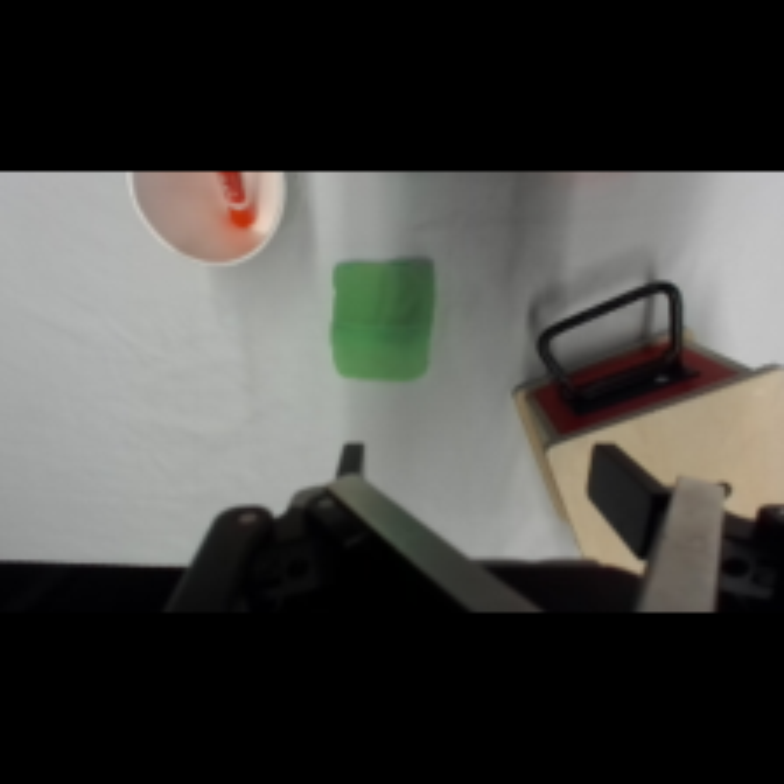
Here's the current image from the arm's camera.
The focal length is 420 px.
Planning a pinch grasp on the green block: how wide is it in centimetres?
=> 7.5 cm.
Give me the depth of the white cup. [centimetres]
=> 28.0 cm.
